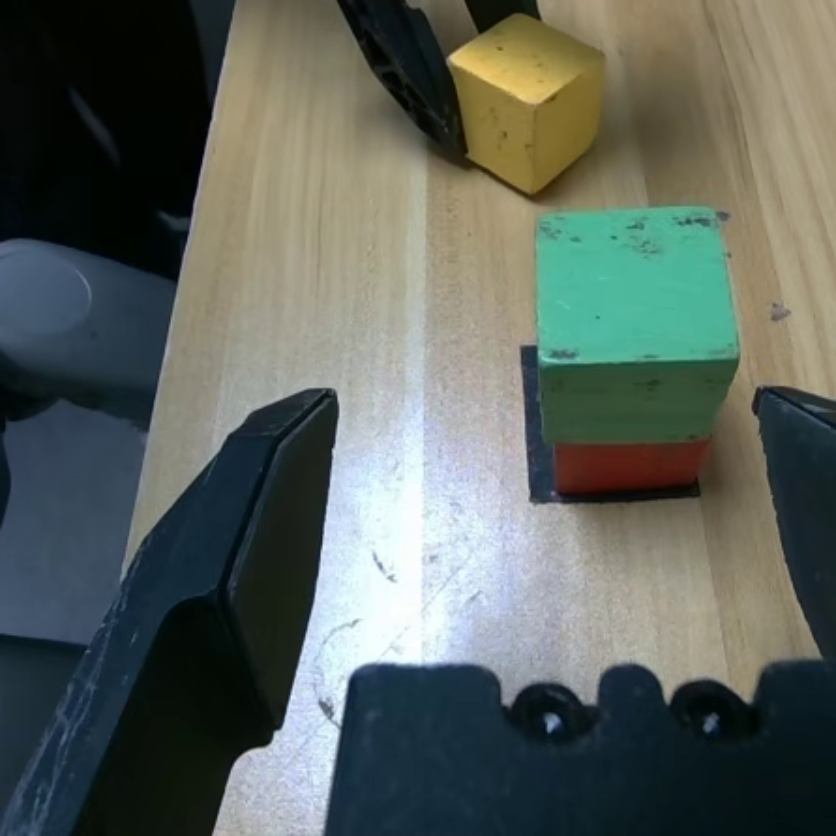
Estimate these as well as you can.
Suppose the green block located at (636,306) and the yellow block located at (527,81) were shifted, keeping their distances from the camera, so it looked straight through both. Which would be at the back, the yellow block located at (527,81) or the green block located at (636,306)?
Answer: the yellow block
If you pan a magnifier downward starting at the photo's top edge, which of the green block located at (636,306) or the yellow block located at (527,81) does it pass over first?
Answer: the yellow block
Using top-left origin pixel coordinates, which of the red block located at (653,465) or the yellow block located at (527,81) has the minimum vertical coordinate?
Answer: the yellow block
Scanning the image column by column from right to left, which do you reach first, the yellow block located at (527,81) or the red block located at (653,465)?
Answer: the red block
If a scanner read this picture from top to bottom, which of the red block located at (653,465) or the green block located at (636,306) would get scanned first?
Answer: the green block
